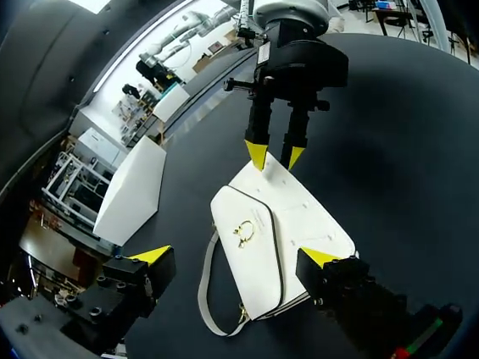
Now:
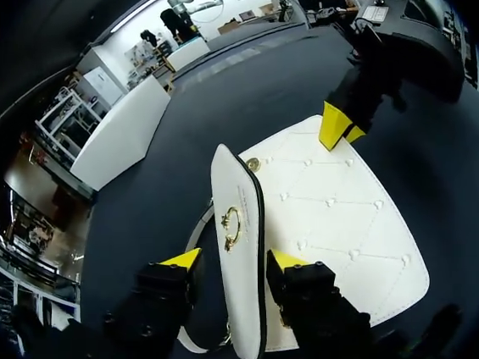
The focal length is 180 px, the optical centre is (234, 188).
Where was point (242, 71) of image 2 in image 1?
[220, 115]
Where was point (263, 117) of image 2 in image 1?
[242, 157]
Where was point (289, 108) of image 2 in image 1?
hidden
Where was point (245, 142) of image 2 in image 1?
hidden
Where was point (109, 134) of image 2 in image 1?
[123, 196]
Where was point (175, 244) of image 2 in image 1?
[196, 273]
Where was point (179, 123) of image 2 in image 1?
[179, 175]
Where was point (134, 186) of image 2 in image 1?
[154, 236]
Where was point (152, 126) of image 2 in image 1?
[157, 182]
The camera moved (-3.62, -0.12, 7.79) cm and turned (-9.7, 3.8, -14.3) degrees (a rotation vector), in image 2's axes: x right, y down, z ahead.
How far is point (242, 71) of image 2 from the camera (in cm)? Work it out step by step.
Same point in image 1: (220, 115)
Lens distortion: too large to triangulate
Depth by eye ≈ 50.6 cm
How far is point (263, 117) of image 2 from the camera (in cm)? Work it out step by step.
Same point in image 1: (242, 157)
Lens distortion: too large to triangulate
Depth by eye ≈ 31.0 cm
